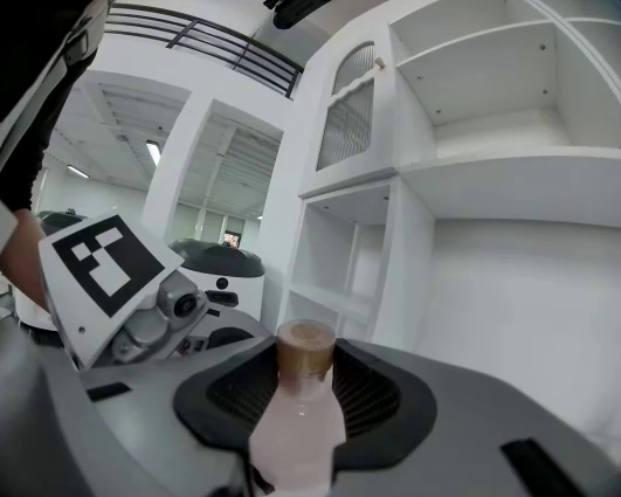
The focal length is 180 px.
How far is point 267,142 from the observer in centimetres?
216.7

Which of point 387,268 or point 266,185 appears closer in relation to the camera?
point 387,268

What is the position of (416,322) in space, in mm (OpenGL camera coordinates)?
(272, -185, -388)

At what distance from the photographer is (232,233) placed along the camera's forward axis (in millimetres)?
4918

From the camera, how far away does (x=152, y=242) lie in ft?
0.369

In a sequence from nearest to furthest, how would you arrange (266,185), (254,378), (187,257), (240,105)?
1. (254,378)
2. (187,257)
3. (240,105)
4. (266,185)

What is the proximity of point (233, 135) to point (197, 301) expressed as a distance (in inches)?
98.25

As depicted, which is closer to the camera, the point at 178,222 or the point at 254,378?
the point at 254,378

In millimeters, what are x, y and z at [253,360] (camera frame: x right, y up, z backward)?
(-27, -52, -71)

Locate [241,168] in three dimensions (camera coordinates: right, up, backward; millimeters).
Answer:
(-1235, 1445, -2936)

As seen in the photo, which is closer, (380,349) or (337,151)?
(380,349)

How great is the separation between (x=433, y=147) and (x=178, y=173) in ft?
5.295

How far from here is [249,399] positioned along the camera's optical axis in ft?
0.213

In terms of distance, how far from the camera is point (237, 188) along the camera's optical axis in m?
3.793

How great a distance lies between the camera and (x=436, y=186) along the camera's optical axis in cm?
27.6

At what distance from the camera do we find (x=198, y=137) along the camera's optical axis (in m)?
1.278

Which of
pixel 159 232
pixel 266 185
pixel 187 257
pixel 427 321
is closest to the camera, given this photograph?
pixel 427 321

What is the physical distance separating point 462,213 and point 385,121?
0.899 feet

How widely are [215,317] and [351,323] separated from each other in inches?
21.61

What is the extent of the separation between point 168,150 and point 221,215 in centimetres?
396.4

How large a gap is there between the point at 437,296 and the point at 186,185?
4.912 metres

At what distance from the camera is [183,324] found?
0.344ft

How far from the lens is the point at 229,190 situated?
152.55 inches
